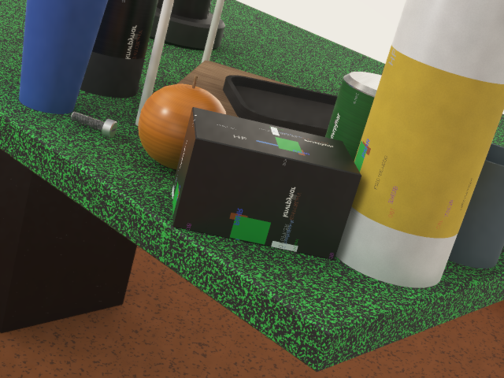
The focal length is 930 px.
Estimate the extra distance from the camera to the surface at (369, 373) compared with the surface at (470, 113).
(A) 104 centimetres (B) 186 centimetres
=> B
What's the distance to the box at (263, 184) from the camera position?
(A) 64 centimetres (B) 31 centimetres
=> A
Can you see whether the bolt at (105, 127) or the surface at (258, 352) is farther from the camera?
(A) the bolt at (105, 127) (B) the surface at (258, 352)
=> B
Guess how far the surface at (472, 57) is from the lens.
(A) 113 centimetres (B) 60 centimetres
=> B
